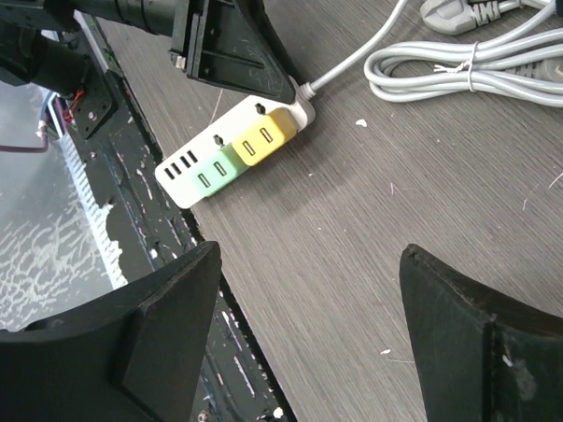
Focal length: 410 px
Query: I want to know how far the yellow plug seen at <274, 128> is from the white power strip seen at <242, 116>.
Result: roughly 1.4 in
Query: Estimate the yellow plug seen at <274, 128>'s real width, not how big it looks in the image.
Result: roughly 1.1 in
Query: Give me the depth of the white power strip seen at <242, 116>.
Result: roughly 13.3 in
Query: Estimate the physical length of the yellow plug seen at <274, 128> from the picture.
Result: roughly 2.1 in
